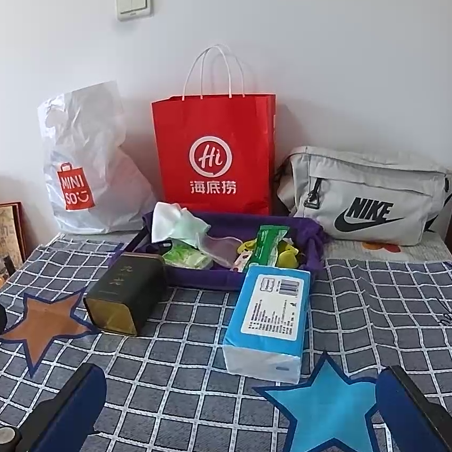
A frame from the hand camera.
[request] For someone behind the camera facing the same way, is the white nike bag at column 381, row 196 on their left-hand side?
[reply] No
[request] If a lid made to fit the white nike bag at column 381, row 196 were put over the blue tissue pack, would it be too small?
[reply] No
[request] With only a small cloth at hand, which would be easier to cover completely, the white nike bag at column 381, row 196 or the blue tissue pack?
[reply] The blue tissue pack
